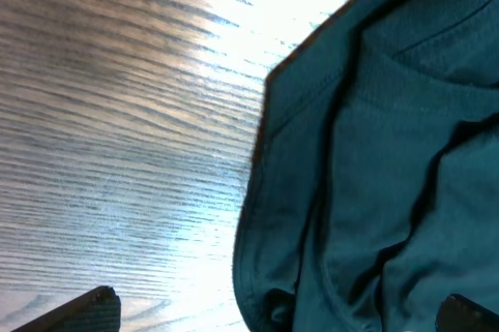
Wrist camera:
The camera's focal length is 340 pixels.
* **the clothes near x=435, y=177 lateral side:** Right.
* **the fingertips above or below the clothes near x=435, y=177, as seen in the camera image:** Below.
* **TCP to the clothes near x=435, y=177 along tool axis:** 0.092 metres.
